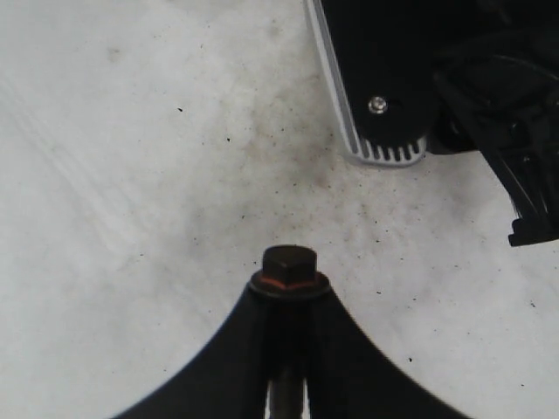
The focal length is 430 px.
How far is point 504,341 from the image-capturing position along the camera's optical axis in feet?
0.806

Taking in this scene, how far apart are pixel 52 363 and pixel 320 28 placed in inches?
8.59

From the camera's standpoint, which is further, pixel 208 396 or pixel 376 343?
pixel 376 343

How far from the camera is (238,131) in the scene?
25.7 cm

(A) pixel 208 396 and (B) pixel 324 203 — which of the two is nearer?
(A) pixel 208 396

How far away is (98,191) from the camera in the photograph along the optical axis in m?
0.246

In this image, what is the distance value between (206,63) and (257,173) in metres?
0.075

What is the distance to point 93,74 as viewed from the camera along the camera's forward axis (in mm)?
257

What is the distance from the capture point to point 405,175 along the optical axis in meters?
0.259

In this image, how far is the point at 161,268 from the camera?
241 millimetres

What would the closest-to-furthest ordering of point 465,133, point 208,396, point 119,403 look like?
point 208,396 → point 465,133 → point 119,403

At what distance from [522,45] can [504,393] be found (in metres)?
0.194

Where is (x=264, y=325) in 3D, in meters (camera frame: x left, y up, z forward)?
(0.003, -0.029, 0.092)

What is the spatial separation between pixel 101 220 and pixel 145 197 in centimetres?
2.7

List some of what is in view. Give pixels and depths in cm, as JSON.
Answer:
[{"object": "bench", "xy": [132, 175], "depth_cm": 24.8}, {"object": "bolt", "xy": [288, 264], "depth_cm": 10.3}]

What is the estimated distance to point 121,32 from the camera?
0.262 meters

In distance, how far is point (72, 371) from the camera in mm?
229

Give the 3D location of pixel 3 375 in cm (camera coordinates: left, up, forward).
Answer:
(14.4, -9.7, 22.7)
